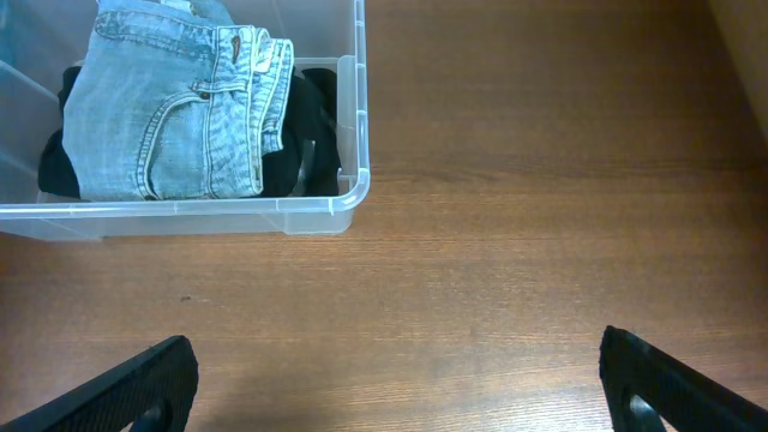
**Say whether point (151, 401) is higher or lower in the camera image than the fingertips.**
In the camera image, point (151, 401) appears lower than the fingertips.

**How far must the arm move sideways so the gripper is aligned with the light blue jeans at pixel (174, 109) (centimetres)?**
I'd say 19.3 cm to the left.

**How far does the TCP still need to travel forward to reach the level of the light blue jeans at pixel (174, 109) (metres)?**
0.294 m along the approach axis.

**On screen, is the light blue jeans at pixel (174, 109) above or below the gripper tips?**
The light blue jeans at pixel (174, 109) appears above the gripper tips in the image.

